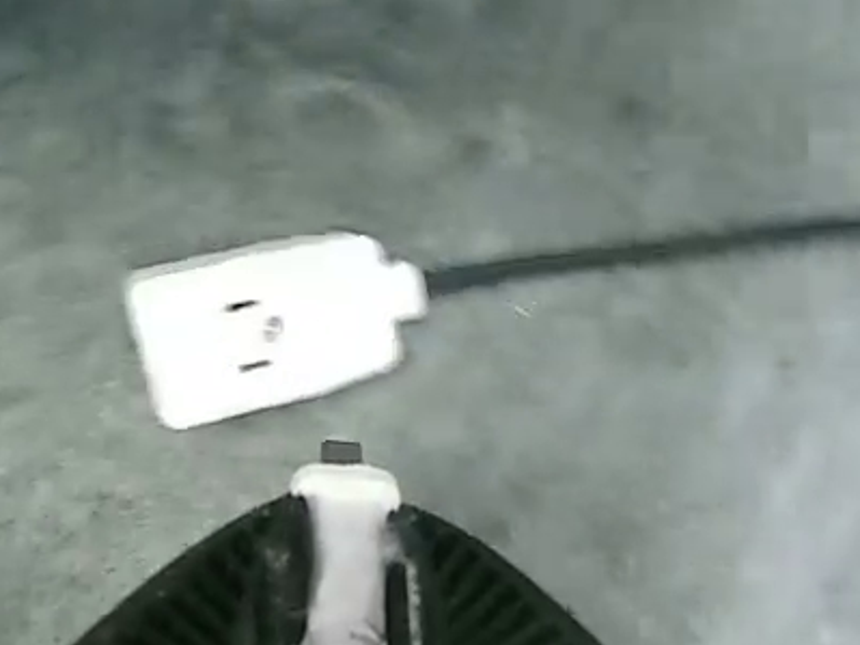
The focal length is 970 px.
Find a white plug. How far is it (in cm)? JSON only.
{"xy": [287, 320], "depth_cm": 18.4}
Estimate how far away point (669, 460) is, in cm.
23.8
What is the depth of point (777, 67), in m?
0.222
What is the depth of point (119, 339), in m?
0.198
